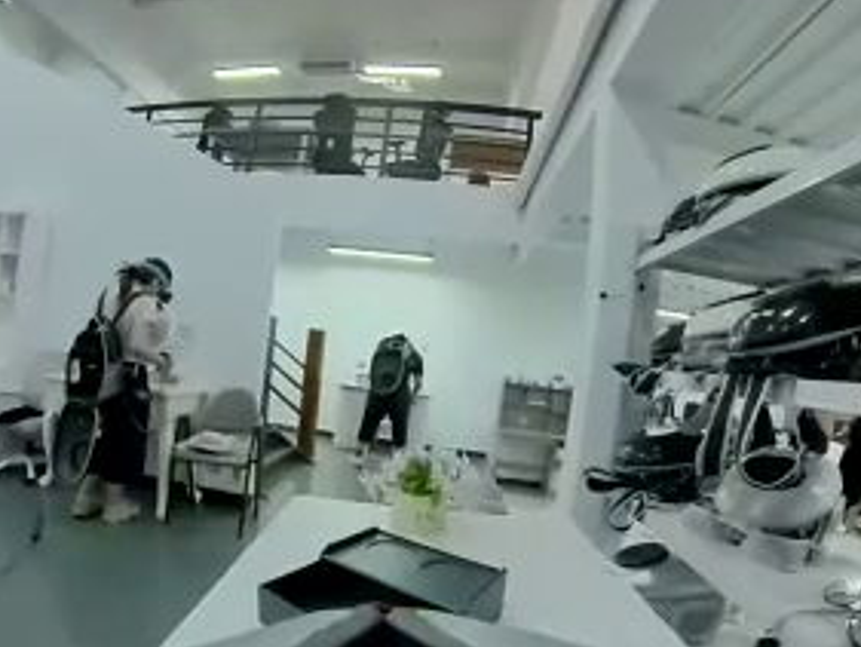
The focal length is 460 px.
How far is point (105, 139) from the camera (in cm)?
303.8
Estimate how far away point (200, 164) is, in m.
2.999
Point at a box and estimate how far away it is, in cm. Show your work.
Location: (387, 581)
Edge pixels: (286, 574), (504, 574)
Apparent size = 504 − 286 = 218 px
Physical size ≈ 31.4 cm
Depth = focal length × physical size ÷ apparent size = 460 × 31.4 ÷ 218 = 66.3 cm
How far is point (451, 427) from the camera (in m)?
5.443
